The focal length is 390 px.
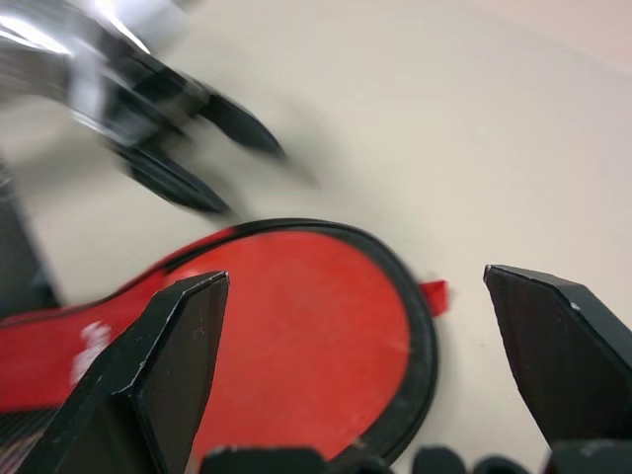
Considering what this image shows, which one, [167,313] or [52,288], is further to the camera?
[52,288]

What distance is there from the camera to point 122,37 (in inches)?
8.37

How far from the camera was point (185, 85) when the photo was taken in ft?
0.843

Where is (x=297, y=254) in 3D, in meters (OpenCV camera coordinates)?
(-0.009, 0.012, 0.266)

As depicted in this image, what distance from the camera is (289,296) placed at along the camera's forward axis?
250 millimetres

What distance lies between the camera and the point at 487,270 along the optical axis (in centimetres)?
10.4

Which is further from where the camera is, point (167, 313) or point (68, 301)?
point (68, 301)

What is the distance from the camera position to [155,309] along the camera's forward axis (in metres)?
0.075

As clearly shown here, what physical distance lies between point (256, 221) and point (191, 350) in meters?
0.206

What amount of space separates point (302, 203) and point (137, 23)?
6.13 inches

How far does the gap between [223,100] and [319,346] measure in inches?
7.21

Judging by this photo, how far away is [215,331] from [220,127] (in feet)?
0.736

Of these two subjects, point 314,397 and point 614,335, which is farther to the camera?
point 314,397

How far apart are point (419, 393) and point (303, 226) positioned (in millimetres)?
130

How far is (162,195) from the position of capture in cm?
27.0

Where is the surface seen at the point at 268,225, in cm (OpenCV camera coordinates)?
(-3.0, -0.8, 27.7)

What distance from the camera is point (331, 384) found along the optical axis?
0.727 feet

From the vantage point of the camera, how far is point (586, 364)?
0.066 m

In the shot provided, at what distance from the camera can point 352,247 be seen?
0.881ft

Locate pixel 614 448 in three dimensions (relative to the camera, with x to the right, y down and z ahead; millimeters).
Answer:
(39, 27, 50)

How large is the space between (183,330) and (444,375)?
20.0 centimetres
